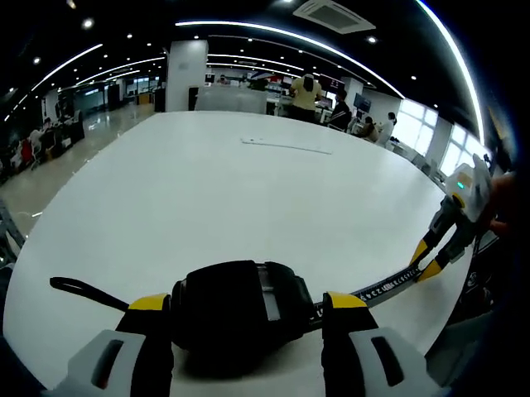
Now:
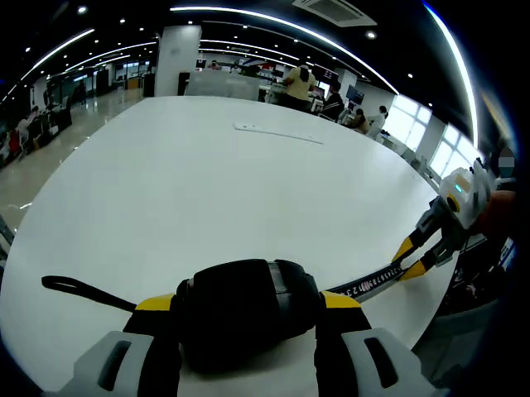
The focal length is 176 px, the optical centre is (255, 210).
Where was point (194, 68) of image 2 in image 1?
[203, 82]
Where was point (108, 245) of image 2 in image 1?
[115, 253]
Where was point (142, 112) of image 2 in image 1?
[153, 127]
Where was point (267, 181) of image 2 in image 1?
[274, 192]
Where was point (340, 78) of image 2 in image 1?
[347, 87]
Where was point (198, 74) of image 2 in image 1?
[207, 89]
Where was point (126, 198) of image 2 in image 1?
[135, 209]
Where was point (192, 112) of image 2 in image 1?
[201, 127]
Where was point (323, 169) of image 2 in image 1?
[331, 178]
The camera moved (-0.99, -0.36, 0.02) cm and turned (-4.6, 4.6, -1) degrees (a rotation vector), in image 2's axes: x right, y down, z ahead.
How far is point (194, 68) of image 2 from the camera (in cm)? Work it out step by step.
In image 1: (203, 82)
Lens distortion: too large to triangulate
Depth by eye ≈ 326.9 cm
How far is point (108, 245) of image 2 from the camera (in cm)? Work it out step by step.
In image 1: (115, 253)
Lens distortion: too large to triangulate
Depth by eye ≈ 14.0 cm
